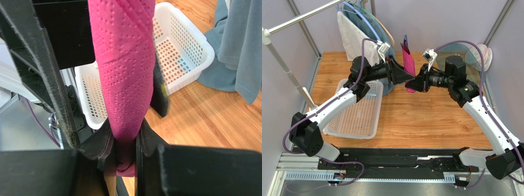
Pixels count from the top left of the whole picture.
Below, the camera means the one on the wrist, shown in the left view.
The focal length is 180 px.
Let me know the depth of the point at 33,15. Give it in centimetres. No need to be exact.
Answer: Its depth is about 9 centimetres.
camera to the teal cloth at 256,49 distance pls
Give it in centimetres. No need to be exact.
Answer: 23 centimetres from the camera.
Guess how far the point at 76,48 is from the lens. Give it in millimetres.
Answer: About 142 millimetres.
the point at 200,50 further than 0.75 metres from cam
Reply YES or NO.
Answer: NO
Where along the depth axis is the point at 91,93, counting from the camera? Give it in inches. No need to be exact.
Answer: Estimated at 21 inches.
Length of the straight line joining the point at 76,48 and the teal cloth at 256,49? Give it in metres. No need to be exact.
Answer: Around 0.22 metres, point to point.
